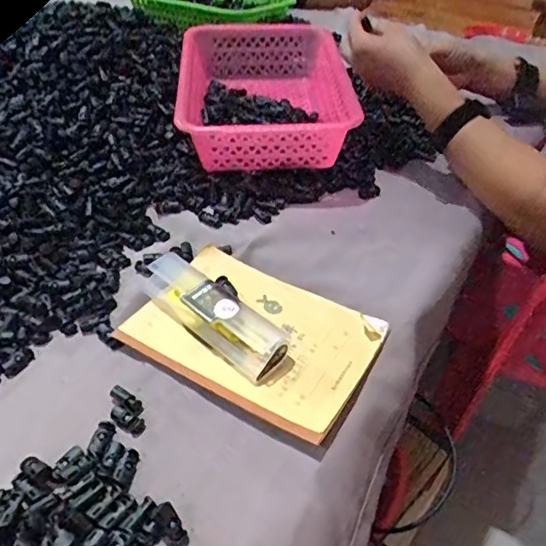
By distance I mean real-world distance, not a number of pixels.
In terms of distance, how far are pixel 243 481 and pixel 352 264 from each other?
0.859 ft

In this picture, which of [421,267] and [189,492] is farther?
[421,267]

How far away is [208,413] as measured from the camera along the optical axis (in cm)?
43.0

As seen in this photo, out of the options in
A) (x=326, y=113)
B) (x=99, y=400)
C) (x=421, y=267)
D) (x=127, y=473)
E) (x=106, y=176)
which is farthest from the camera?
(x=326, y=113)

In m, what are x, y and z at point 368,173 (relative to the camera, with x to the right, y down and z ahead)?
(0.121, -0.126, 0.663)

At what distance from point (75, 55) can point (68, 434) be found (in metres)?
0.500

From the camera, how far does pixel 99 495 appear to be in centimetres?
36.4

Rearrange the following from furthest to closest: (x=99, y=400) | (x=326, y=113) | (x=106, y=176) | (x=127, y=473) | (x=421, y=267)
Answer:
(x=326, y=113) > (x=106, y=176) > (x=421, y=267) > (x=99, y=400) > (x=127, y=473)

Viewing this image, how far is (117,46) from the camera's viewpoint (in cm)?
70.9

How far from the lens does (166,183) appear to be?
0.608 metres

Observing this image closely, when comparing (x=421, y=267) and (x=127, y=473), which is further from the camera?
(x=421, y=267)

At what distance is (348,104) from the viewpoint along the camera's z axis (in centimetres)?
64.1

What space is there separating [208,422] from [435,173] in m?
0.460

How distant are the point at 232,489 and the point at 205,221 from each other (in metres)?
0.303

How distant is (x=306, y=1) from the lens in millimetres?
1217

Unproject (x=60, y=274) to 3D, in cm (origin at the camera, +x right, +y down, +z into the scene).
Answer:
(-21.0, 0.2, 51.5)

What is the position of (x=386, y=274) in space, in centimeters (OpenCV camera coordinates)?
(11.7, 0.2, 54.0)

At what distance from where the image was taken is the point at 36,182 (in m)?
0.588

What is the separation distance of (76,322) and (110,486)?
0.565 ft

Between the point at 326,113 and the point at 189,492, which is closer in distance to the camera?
the point at 189,492

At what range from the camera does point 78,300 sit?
49.9 centimetres

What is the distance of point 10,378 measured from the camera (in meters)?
0.446

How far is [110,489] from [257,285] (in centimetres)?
23.0
